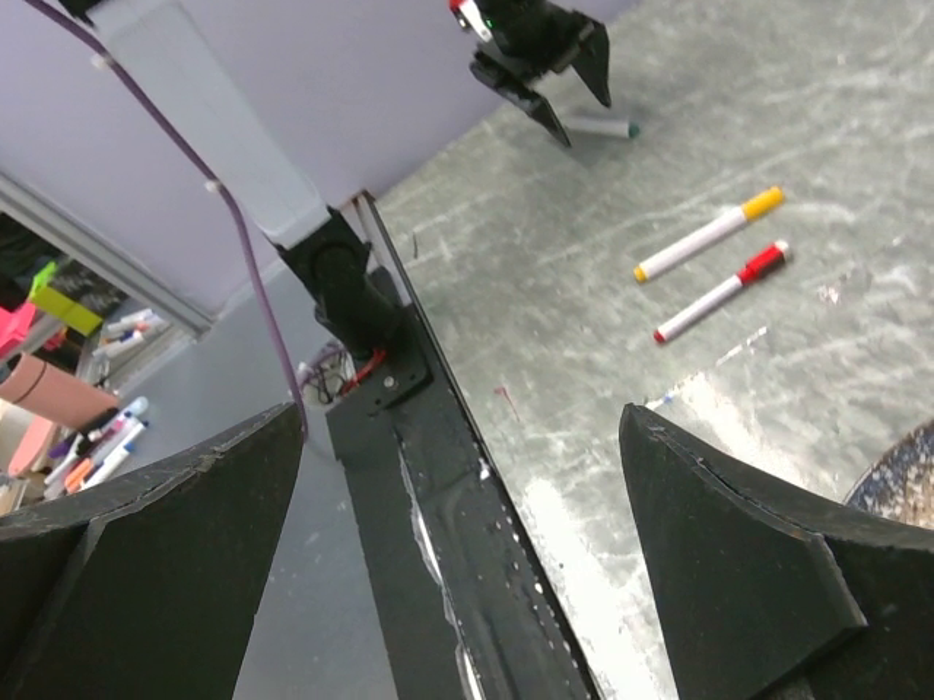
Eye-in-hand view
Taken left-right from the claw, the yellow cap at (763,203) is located 22.1 centimetres to the right.
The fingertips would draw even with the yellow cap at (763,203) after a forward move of 28.2 centimetres.
